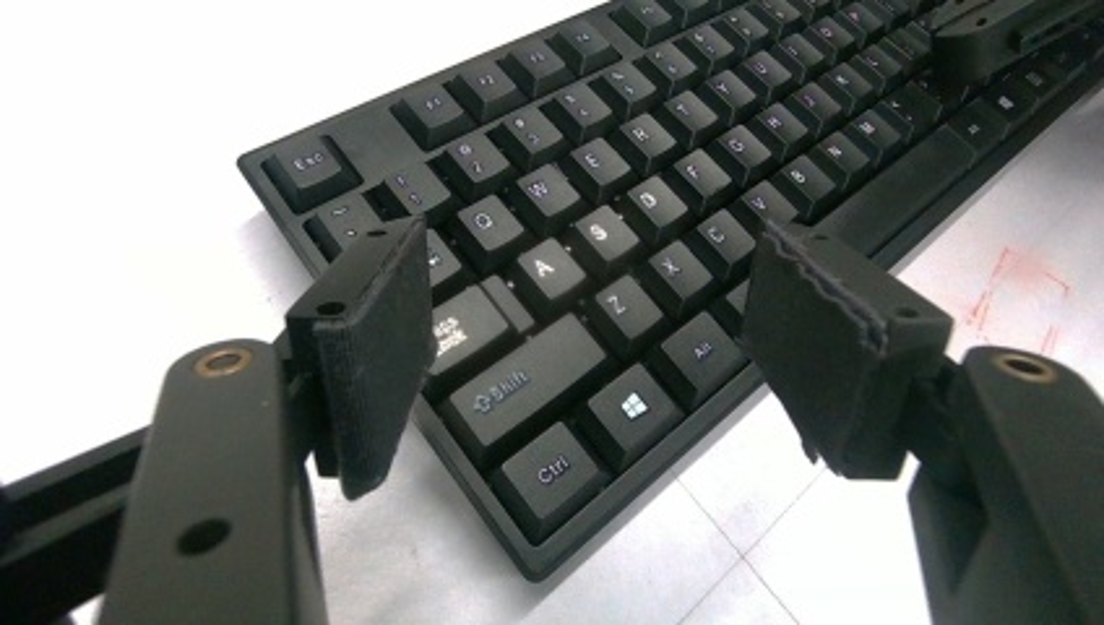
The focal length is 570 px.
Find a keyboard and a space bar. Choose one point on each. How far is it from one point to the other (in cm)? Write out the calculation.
Keyboard: pixel (594, 154), depth ≈ 15.8 cm
Space bar: pixel (876, 214), depth ≈ 16.9 cm
Difference across the image ≈ 8.7 cm
Depth difference = 16.9 − 15.8 = 1.1 cm
Distance = √(difference across the image² + depth difference²) = √(8.7² + 1.1²) = 8.8 cm
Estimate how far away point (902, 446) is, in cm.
7.9
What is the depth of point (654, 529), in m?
0.135
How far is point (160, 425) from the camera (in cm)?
6.3
